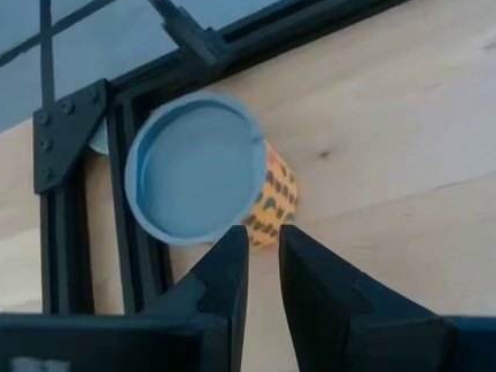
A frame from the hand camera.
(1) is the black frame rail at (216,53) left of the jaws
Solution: Yes
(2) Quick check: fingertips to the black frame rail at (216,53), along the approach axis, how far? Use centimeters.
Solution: 11.6
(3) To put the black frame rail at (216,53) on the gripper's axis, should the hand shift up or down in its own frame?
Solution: up
